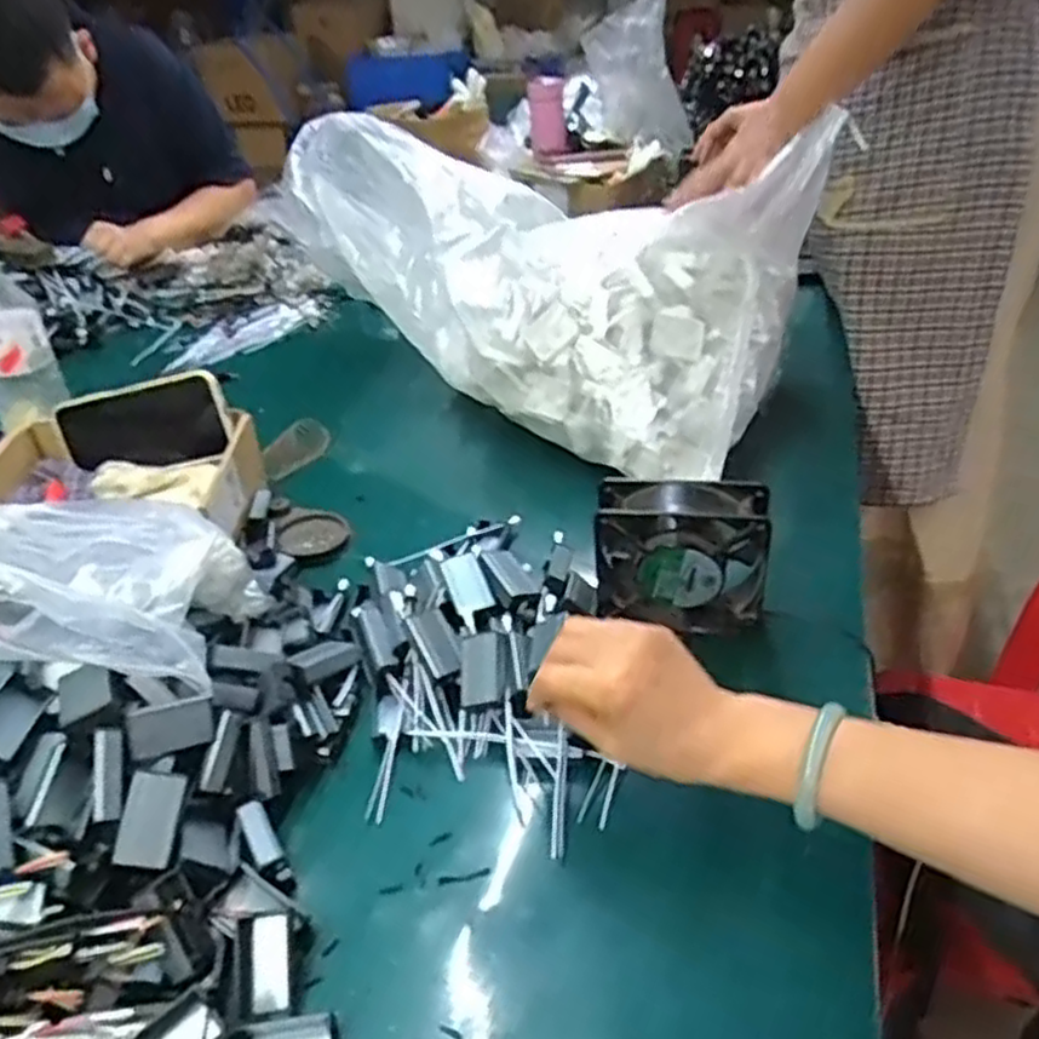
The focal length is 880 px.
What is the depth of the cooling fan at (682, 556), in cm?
63.7
